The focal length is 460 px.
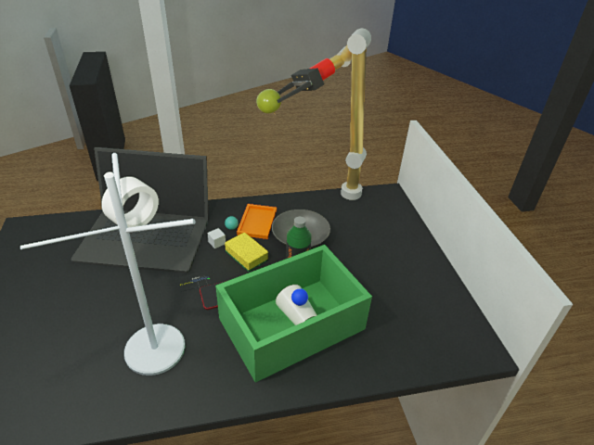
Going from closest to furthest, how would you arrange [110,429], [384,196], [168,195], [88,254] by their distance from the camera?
1. [110,429]
2. [88,254]
3. [168,195]
4. [384,196]

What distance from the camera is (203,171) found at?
1352mm

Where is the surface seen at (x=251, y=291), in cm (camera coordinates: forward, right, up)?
(112.7, -11.0, -16.8)

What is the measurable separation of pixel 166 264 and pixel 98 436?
0.469m

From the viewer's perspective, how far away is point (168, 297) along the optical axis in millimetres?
1192

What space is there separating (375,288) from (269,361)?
1.265ft

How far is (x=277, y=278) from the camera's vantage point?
1.148m

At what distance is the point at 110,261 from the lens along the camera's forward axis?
126.5 centimetres

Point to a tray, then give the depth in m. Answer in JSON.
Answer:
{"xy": [257, 221], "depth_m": 1.438}

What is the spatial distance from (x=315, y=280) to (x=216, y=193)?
1758 millimetres

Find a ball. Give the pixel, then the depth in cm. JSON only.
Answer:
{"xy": [299, 297], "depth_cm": 105.6}

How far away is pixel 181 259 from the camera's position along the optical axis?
4.211ft

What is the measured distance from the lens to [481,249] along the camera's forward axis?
3.841 feet

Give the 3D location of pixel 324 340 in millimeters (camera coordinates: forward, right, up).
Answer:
(1064, 63, -272)

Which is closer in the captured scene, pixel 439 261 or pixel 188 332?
pixel 188 332

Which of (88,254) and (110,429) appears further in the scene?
(88,254)

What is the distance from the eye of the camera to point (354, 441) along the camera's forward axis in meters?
1.711

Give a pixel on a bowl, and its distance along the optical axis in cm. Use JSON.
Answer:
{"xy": [312, 223], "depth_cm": 141.9}

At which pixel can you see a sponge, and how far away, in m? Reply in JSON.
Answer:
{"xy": [246, 251], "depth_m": 1.282}

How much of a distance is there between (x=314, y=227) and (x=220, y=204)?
1.058 feet

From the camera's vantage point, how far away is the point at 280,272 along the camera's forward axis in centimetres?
114.1
